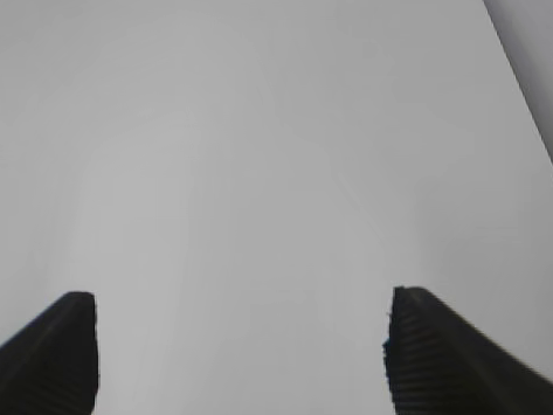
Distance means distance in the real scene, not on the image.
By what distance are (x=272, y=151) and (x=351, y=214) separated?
8.3cm

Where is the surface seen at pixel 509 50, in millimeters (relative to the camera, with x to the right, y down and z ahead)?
(246, -166, 626)

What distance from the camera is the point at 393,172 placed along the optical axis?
0.473m

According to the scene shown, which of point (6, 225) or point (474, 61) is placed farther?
point (474, 61)

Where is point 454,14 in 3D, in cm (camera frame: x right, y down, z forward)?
(18.6, -20.3, 61.7)

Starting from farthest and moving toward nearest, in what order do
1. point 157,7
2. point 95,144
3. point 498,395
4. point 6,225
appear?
point 157,7 > point 95,144 > point 6,225 > point 498,395

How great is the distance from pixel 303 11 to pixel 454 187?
24.3 cm

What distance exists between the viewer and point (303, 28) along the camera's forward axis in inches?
22.31

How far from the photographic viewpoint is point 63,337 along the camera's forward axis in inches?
3.83

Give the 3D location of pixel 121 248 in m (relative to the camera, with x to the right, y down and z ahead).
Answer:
(-0.108, 0.028, 0.393)

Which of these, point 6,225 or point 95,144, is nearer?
point 6,225

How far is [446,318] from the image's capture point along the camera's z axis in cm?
10.3

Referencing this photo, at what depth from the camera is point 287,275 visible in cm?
40.1

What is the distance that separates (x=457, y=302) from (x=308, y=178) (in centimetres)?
14.3

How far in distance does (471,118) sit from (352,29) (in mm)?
148

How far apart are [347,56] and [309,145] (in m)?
0.125

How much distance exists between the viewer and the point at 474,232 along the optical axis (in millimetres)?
449

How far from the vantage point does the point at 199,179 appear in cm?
43.8

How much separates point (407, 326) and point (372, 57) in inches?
18.90

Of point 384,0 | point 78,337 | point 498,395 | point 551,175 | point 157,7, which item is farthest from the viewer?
point 384,0

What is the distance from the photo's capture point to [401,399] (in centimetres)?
11.5

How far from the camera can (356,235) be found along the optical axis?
0.430 metres

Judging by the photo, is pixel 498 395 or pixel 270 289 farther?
pixel 270 289
